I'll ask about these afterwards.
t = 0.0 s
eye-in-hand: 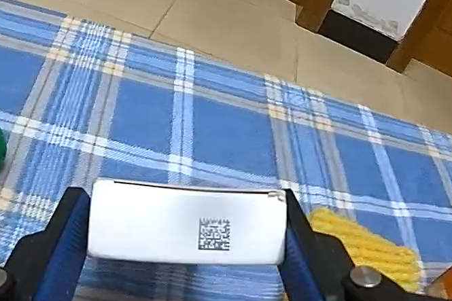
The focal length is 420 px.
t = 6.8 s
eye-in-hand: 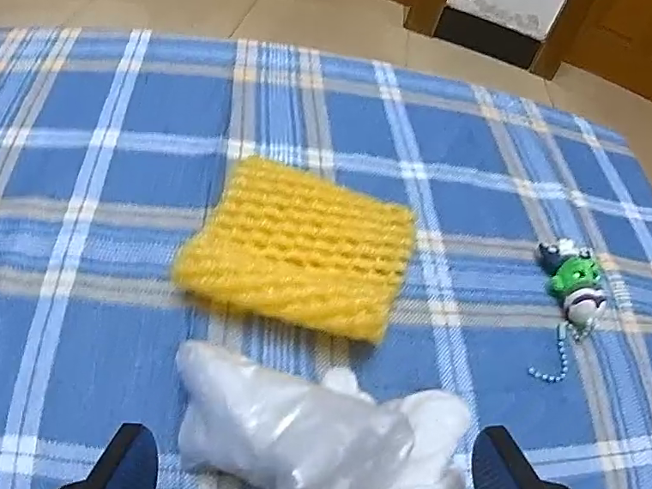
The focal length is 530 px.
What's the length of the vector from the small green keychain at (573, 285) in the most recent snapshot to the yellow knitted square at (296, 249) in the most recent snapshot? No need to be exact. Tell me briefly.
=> 126 mm
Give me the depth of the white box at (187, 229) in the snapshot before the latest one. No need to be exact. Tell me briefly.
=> Roughly 98 mm from the viewpoint.
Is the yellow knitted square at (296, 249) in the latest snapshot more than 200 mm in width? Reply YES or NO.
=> NO
